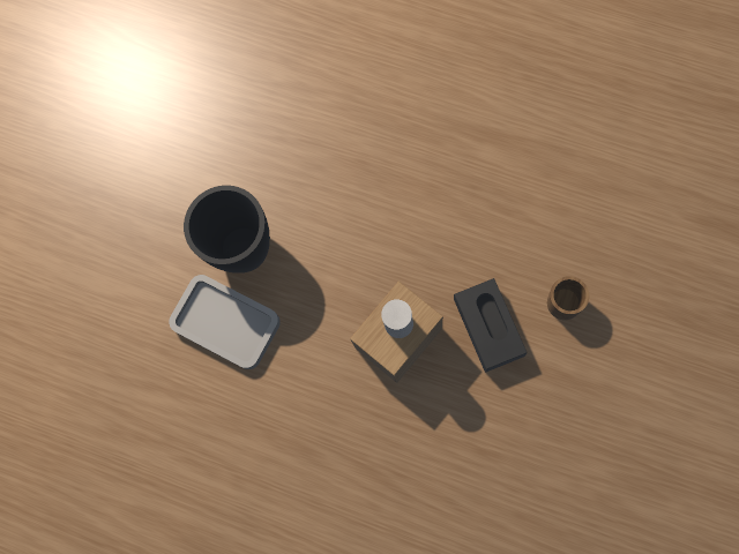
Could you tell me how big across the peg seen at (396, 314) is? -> 2.6cm
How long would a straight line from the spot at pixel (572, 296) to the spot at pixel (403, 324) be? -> 19.8cm
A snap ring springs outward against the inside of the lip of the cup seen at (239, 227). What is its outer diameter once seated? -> 6.5cm
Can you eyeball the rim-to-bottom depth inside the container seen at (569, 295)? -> 3.7cm
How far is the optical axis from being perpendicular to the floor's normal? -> 76 deg
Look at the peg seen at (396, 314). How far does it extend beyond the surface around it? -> 4.8cm
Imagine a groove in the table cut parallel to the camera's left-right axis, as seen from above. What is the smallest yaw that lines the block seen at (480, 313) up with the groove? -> 68 deg
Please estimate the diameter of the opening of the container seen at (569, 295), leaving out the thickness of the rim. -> 3.0cm
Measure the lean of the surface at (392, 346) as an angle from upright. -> 90 deg
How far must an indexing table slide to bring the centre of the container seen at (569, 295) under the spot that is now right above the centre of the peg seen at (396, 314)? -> 16.1cm
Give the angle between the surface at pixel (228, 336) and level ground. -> 0 deg
